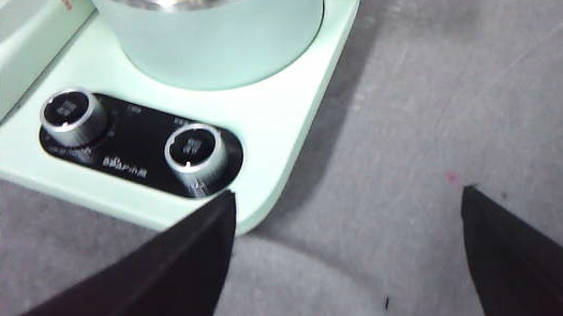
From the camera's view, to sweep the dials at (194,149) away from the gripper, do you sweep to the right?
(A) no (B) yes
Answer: (A)
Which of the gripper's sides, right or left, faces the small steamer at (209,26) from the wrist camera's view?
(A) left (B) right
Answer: (A)
